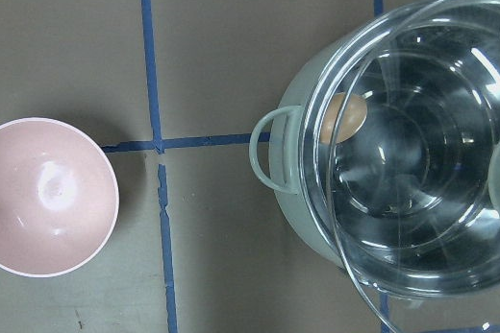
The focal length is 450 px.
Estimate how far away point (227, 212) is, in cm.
48.6
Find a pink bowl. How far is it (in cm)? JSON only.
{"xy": [37, 185], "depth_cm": 47.0}
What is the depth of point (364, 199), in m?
0.449
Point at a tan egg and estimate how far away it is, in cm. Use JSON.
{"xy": [356, 111], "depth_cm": 40.7}
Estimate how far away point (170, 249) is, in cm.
48.9
